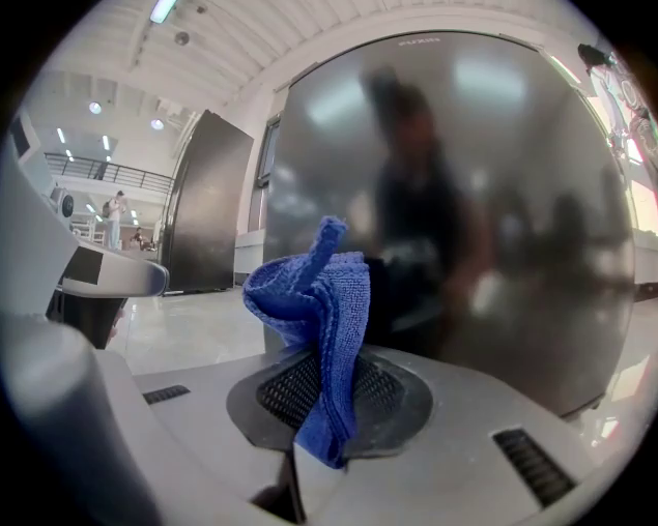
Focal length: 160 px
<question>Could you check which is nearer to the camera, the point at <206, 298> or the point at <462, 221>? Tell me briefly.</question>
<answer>The point at <462, 221> is nearer.</answer>
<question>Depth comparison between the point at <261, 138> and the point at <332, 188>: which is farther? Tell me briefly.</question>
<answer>The point at <261, 138> is more distant.</answer>
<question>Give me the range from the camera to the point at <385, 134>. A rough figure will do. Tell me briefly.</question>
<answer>Roughly 96 millimeters.</answer>
